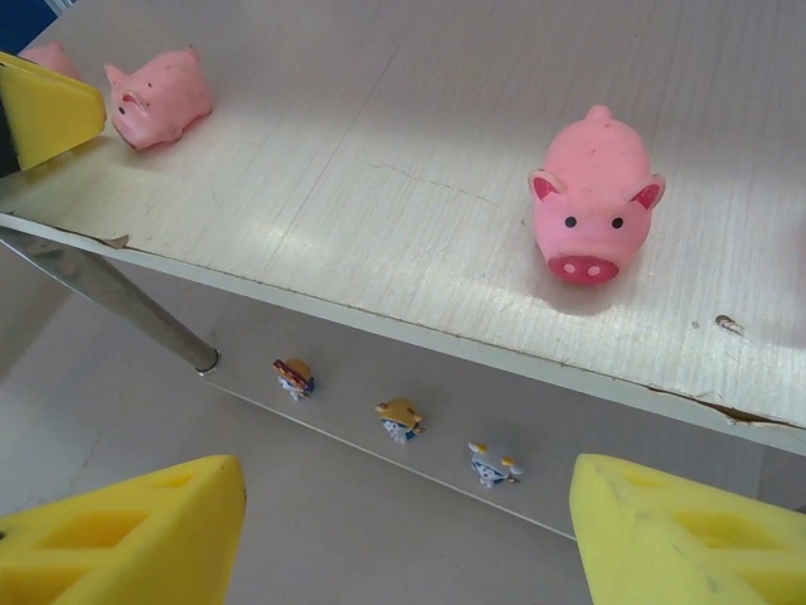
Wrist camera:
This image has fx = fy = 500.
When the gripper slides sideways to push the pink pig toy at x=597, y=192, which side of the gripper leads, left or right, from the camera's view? right
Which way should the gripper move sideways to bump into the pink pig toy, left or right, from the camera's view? right
